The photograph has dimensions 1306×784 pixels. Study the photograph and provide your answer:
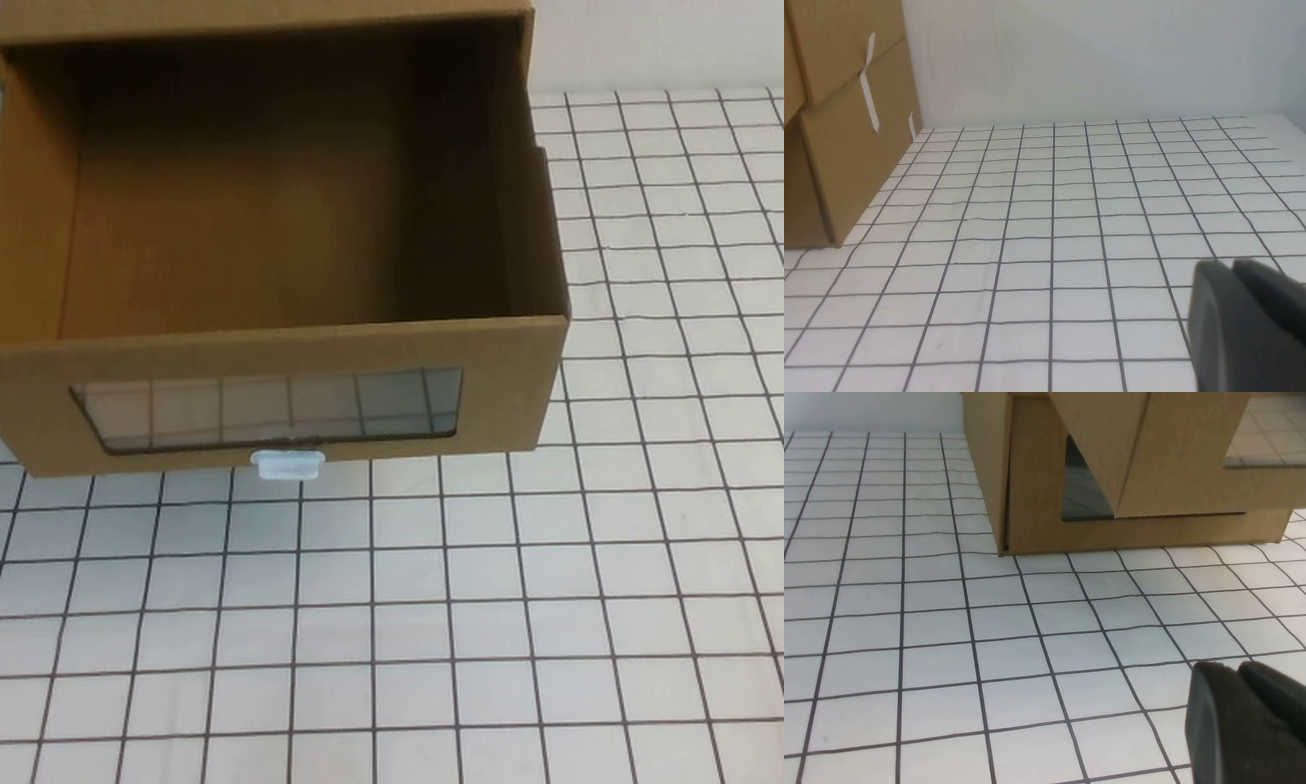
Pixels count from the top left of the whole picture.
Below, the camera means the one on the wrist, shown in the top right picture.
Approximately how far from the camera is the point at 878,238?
0.464 meters

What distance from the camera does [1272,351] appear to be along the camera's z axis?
7.0cm

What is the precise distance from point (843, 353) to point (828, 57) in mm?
253

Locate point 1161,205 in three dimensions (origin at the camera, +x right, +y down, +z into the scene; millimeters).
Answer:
(122, 4, 488)

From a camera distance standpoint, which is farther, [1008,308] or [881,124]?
[881,124]

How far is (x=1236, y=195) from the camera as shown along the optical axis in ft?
1.633

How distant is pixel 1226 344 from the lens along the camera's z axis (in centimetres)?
7.3

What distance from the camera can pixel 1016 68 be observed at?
67.9cm

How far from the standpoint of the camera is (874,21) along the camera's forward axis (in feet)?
1.768

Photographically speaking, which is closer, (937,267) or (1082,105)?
(937,267)

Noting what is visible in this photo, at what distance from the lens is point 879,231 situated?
0.476 m

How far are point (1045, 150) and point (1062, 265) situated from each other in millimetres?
253

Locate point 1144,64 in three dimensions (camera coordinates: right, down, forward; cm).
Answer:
(14.5, -18.5, 67.2)

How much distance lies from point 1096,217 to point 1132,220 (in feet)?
0.111

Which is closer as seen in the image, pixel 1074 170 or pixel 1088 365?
pixel 1088 365

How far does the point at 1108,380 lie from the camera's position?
11.92 inches

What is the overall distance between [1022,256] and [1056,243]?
3.5 cm
